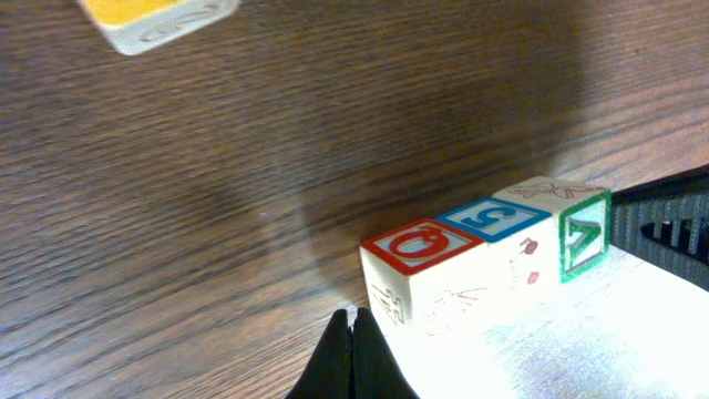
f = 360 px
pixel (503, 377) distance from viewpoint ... 17.7 cm
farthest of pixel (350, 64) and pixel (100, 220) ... Pixel (350, 64)
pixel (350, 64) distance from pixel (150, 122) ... 5.8 cm
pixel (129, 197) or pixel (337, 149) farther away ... Pixel (337, 149)
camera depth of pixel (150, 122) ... 8.9 cm
